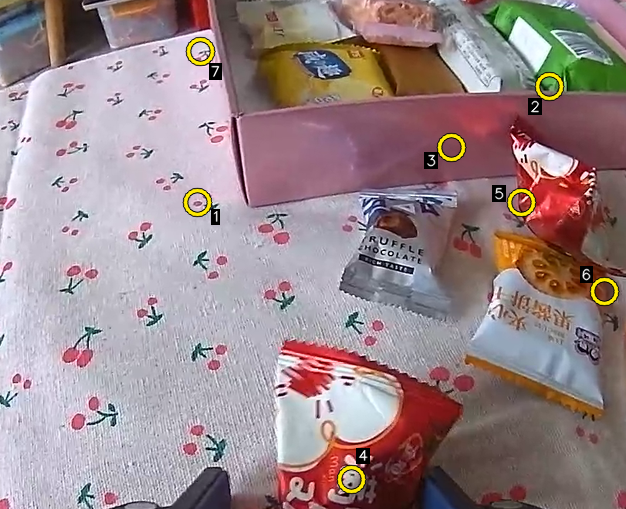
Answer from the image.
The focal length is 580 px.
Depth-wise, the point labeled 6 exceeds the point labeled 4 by 0.070 m.
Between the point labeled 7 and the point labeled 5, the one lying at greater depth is the point labeled 7.
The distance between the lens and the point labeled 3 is 0.231 m.
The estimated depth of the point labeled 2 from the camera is 0.260 m.
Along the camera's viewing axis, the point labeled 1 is 0.240 m out.
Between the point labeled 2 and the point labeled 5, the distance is 0.078 m.
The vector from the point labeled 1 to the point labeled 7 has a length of 0.144 m.
